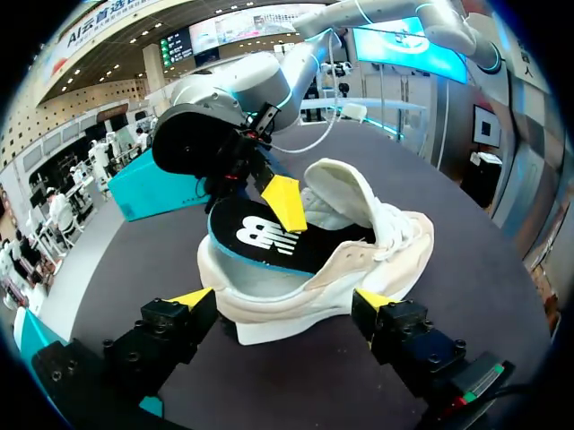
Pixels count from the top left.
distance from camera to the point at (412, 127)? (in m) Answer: ~2.12 metres.
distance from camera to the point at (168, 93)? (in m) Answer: ~4.86 metres.
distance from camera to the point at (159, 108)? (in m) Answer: ~5.06 metres.
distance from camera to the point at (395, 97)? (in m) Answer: ~2.74 metres.
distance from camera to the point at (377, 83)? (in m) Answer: ~3.14 metres.
